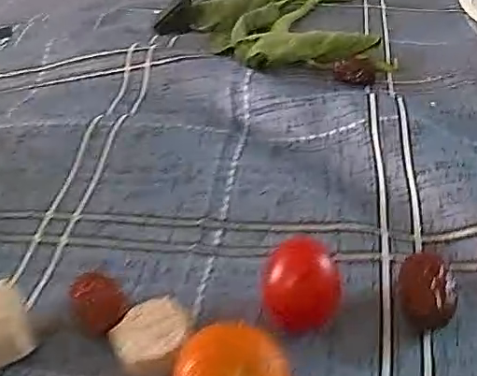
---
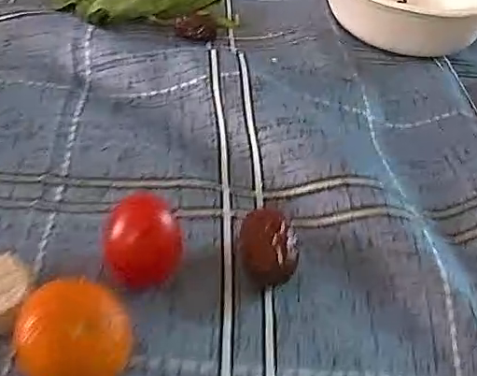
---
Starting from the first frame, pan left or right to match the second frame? Right.
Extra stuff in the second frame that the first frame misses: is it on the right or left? Right.
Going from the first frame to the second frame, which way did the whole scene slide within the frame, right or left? Left.
